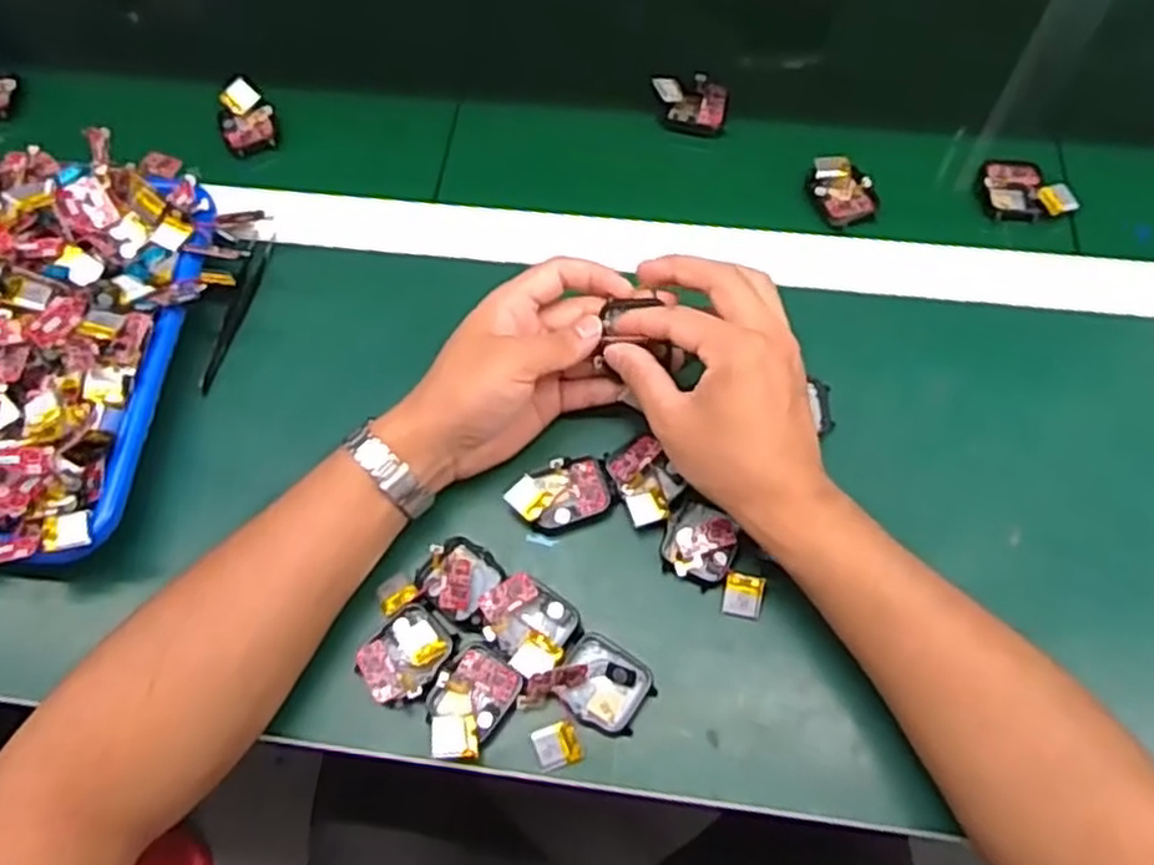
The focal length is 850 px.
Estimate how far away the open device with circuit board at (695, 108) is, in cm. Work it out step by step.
Edge pixels: (655, 96), (729, 96)
Real size across the line of sight ≈ 5.1 cm
Size in the image = 729 - 655 = 74 px
Depth = focal length · real size / size in the image = 850 · 5.1 / 74 = 58.6 cm
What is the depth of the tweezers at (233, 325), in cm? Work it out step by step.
Edge pixels: (269, 242), (201, 392)
Real size across the line of sight ≈ 10.3 cm
Size in the image = √((269 - 201)² + (392 - 242)²) = 165 px
Depth = focal length · real size / size in the image = 850 · 10.3 / 165 = 53.1 cm
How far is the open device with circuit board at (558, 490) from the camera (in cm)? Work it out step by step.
Edge pixels: (511, 509), (606, 472)
Real size across the line of sight ≈ 5.6 cm
Size in the image = √((606 - 511)² + (509 - 472)²) = 102 px
Depth = focal length · real size / size in the image = 850 · 5.6 / 102 = 46.7 cm
